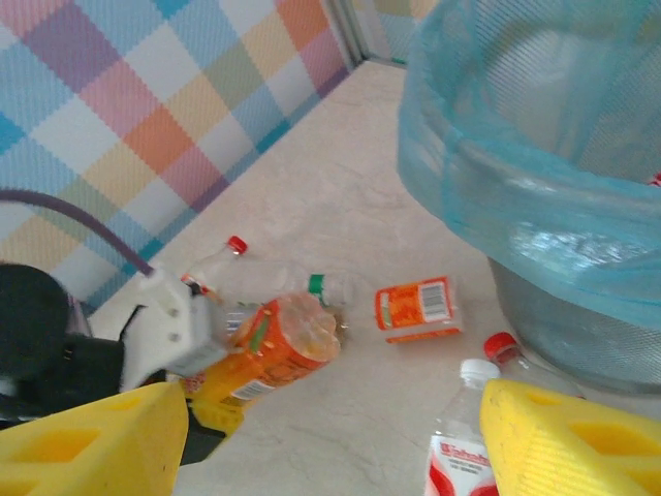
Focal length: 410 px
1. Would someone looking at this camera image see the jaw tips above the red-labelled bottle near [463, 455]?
Yes.
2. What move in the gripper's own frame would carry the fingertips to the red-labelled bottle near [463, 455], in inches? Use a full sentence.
4.0 inches to the right, 8.0 inches down and 5.5 inches forward to get there.
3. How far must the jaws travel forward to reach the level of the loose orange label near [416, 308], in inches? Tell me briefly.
10.3 inches from the fingertips.
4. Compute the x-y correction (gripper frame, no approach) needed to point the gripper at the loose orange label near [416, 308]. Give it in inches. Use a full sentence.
It's 3.4 inches to the right and 6.1 inches down in the gripper's frame.
